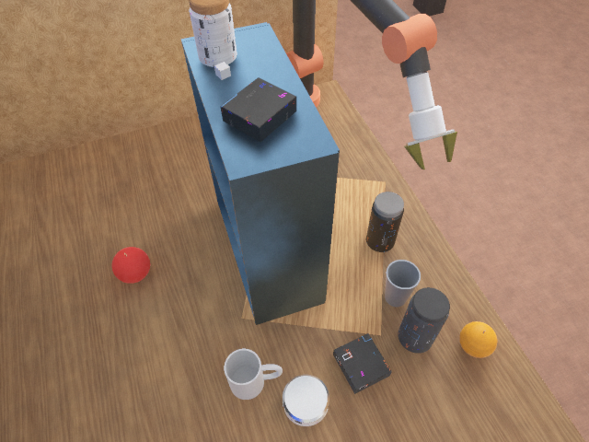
Is the box at x=362, y=363 at a shallower depth than pixel x=31, y=283? (yes/no) Answer: Yes.
Is the can at x=306, y=400 at a shallower depth than pixel x=56, y=218? (yes/no) Answer: Yes.
Is the jar at x=385, y=221 at a shallower depth than pixel x=299, y=263? (yes/no) Answer: No.
Is pixel x=170, y=117 at a shallower depth than pixel x=302, y=414? (yes/no) Answer: No.
Depth estimate for pixel x=203, y=392, please. [inches] Leave out the unit. Answer: 35.4
I want to know how far pixel x=198, y=94 is from the camera. [inches] Leave out the unit. Answer: 35.3
Tell me how far it is between the jar at x=385, y=221 and the can at x=306, y=400. [inches] Leave out the unit. Answer: 15.0
